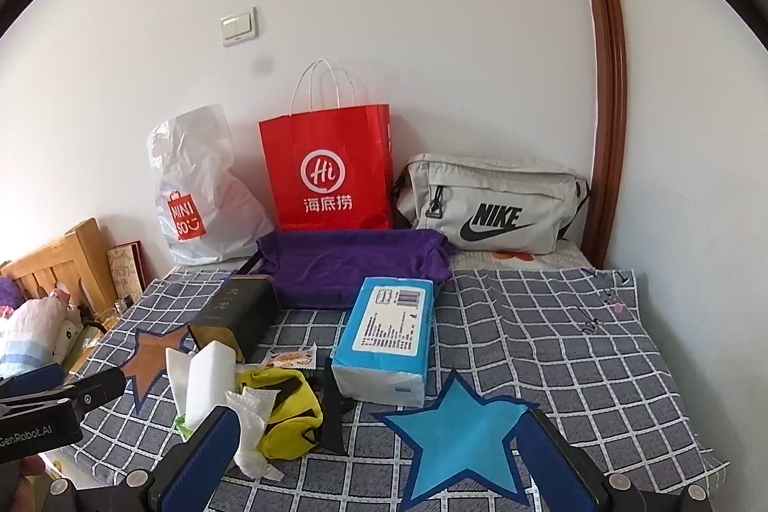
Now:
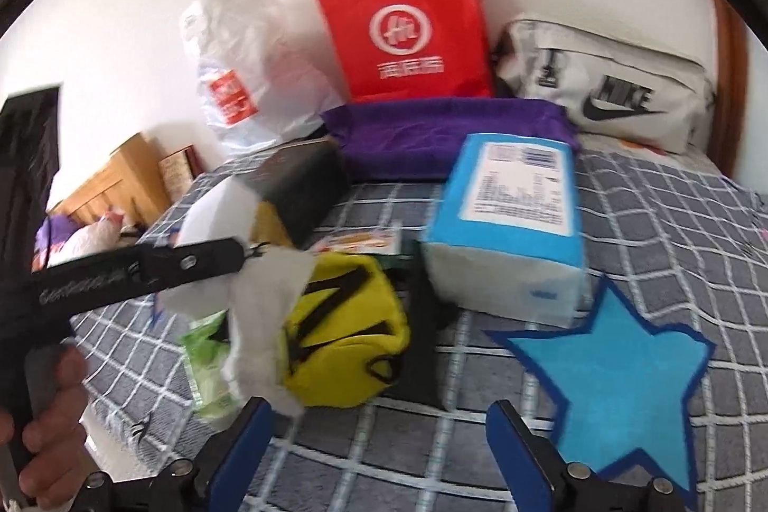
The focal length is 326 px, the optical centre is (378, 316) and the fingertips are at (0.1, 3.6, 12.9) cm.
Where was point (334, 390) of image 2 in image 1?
[284, 449]
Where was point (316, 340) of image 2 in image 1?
[271, 420]
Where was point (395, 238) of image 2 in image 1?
[314, 355]
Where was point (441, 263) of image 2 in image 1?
[341, 376]
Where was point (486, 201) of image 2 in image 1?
[369, 336]
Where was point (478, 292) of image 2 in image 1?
[364, 391]
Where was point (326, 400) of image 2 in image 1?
[280, 455]
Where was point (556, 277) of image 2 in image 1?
[408, 380]
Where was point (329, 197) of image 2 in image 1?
[267, 320]
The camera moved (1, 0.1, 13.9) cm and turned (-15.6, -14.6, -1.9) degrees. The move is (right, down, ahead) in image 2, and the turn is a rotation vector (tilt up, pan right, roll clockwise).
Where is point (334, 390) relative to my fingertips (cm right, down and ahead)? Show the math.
Match in image 1: (284, 449)
Lens distortion: too large to triangulate
Depth ~ 16.5 cm
Right of the camera ~ -2.3 cm
Down from the camera ~ 3.9 cm
Offset = (right, down, depth) - fingertips = (-2.3, 3.9, 16.5) - (0.1, 3.6, 12.9) = (-2.4, 0.3, 3.6) cm
Between the fingers? no
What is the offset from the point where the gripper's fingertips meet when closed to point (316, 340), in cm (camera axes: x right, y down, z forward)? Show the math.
Match in image 1: (271, 420)
Lens distortion: too large to triangulate
Depth ~ 18.4 cm
Right of the camera = (x - centre x) * depth / focal length = (316 - 378) * 18.4 / 326 = -3.5 cm
Down from the camera = (y - centre y) * depth / focal length = (340 - 316) * 18.4 / 326 = 1.4 cm
Offset = (right, down, depth) - fingertips = (-3.5, 1.4, 18.4) - (0.1, 3.6, 12.9) = (-3.6, -2.2, 5.5) cm
Between the fingers? no
